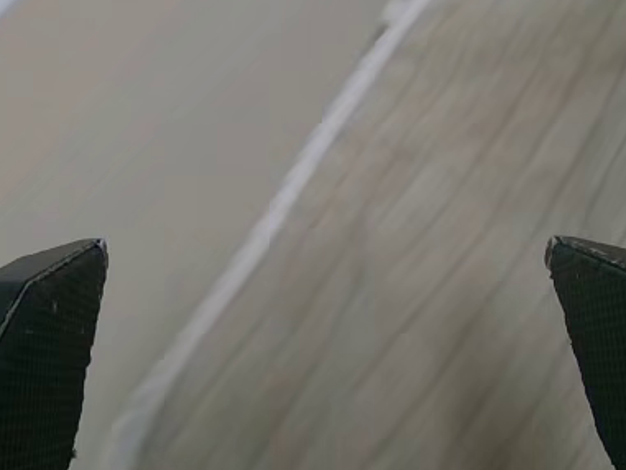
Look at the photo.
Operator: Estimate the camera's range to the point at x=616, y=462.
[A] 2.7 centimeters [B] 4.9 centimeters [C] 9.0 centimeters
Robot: [C]
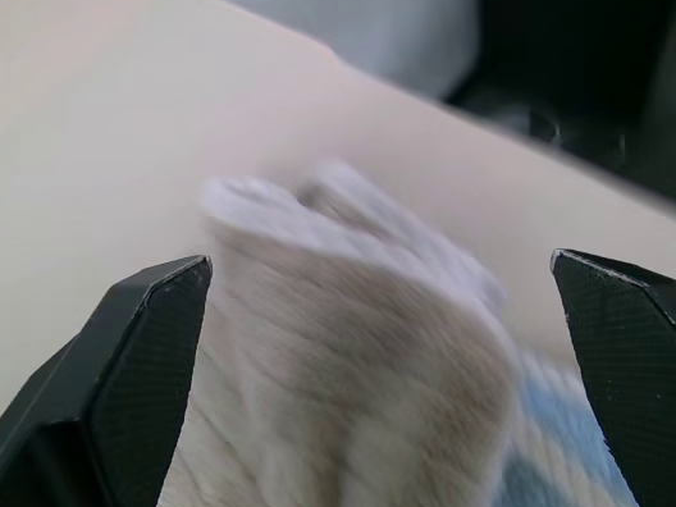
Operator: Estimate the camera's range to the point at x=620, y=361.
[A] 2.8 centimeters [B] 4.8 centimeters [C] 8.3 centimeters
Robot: [C]
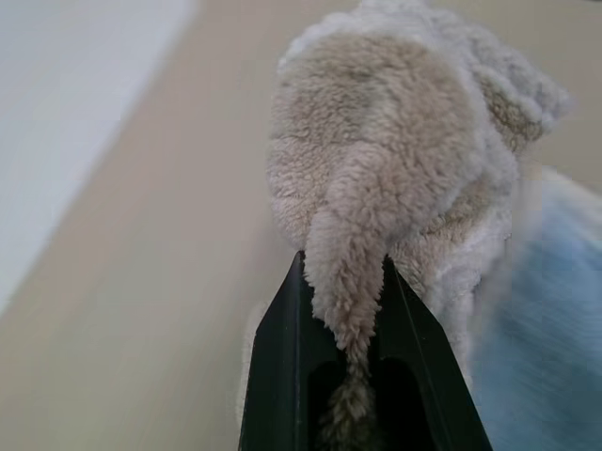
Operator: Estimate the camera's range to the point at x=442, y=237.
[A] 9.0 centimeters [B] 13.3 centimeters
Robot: [A]
